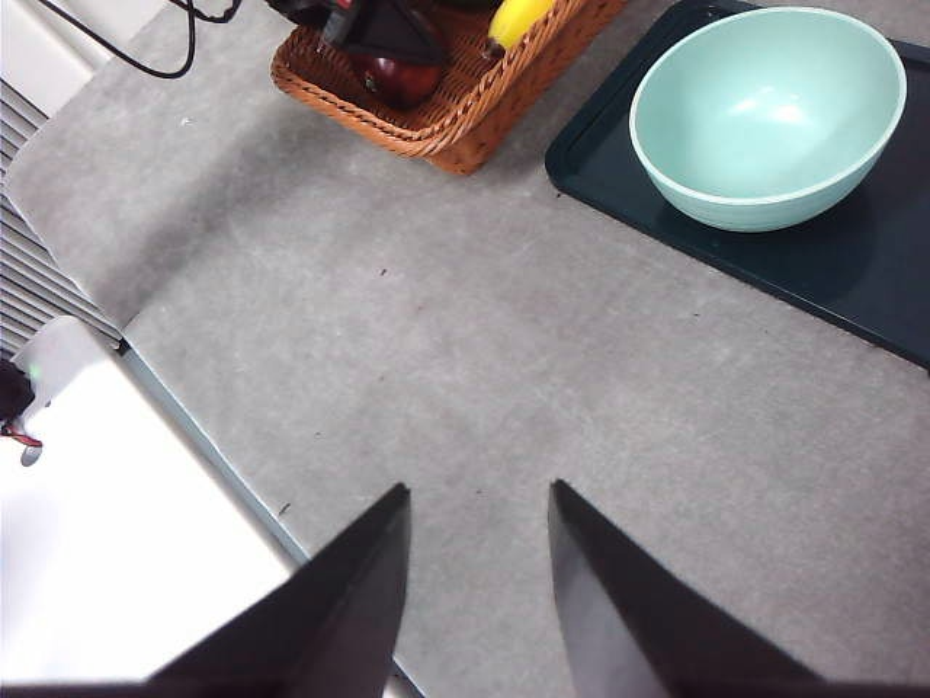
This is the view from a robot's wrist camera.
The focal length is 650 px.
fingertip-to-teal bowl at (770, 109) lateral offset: Right by 160 millimeters
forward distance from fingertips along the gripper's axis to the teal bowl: 278 millimeters
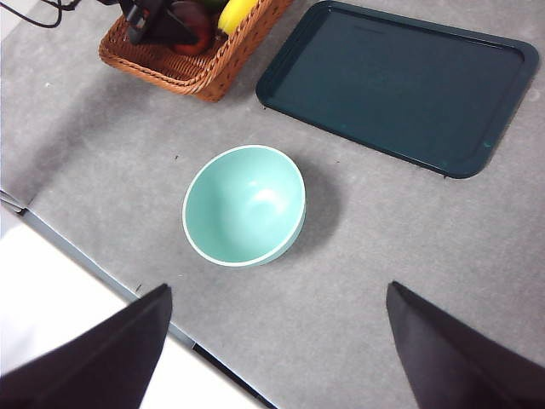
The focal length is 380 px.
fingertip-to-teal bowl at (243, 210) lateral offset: Left by 38 millimeters
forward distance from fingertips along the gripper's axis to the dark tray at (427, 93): 306 millimeters
